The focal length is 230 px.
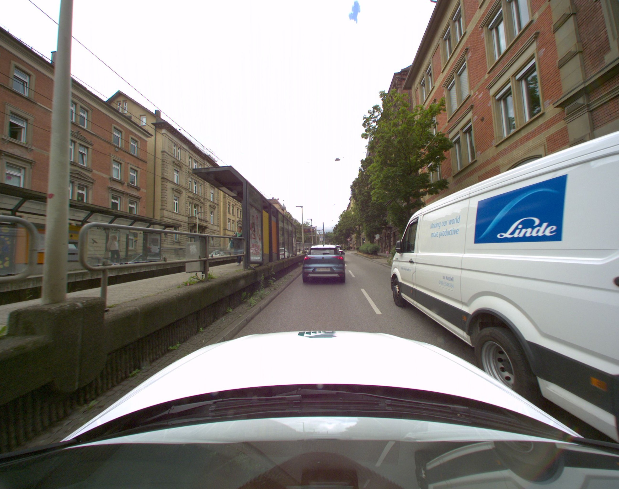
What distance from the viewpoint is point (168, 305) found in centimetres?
303

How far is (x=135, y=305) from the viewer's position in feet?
8.58

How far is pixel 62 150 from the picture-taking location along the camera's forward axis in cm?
210

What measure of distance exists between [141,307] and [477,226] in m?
3.96

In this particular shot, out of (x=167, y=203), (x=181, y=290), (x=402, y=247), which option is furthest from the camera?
(x=167, y=203)

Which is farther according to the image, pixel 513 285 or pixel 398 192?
pixel 398 192

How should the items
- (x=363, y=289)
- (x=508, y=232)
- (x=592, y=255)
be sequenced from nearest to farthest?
(x=592, y=255) < (x=508, y=232) < (x=363, y=289)

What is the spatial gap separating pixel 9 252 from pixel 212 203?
34400 mm

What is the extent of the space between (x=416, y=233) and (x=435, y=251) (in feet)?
2.92

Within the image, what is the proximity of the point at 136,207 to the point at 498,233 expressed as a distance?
3139 cm

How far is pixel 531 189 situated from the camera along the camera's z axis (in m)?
2.02

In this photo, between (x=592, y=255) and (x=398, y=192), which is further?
(x=398, y=192)

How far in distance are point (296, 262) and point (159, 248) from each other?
10.0 m

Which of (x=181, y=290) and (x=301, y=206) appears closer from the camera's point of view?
(x=181, y=290)

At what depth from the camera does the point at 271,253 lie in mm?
9123

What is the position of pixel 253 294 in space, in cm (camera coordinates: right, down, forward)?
(-167, 140, 643)

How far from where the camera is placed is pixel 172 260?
11.3ft

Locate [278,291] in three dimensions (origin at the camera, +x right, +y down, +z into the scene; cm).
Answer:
(-110, 149, 714)

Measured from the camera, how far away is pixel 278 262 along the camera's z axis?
367 inches

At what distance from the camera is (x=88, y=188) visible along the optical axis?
2021 centimetres

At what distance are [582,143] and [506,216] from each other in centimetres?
75

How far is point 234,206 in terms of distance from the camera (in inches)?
2019

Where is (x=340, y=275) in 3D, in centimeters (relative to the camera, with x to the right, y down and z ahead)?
(99, 119, 869)
